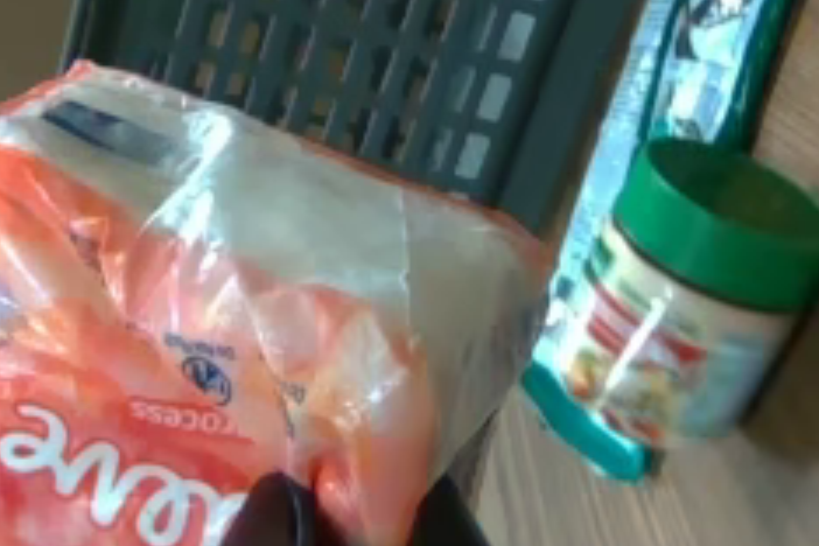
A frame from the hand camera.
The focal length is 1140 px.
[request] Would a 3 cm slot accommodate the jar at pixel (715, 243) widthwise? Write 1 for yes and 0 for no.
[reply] 0
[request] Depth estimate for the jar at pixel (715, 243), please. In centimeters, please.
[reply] approx. 32.8 cm
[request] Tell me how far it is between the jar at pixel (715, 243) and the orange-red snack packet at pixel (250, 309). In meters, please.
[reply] approx. 0.271 m
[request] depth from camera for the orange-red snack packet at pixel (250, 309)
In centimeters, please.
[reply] approx. 8.2 cm
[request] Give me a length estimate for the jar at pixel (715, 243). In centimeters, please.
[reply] approx. 9.5 cm
